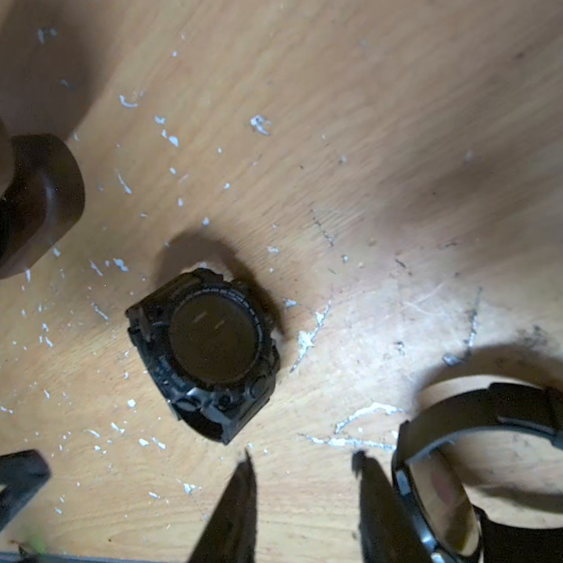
**Question:** If someone said the outer sport watch @ (199, 331) is to the right of the black watch @ (419, 471) in this photo, would they be wrong?
[A] yes
[B] no
**Answer:** [A]

**Question:** If the arm was aimed at the outer sport watch @ (199, 331) but stopped at the black watch @ (419, 471), on which side of its target did it miss, left or right?
[A] right
[B] left
**Answer:** [A]

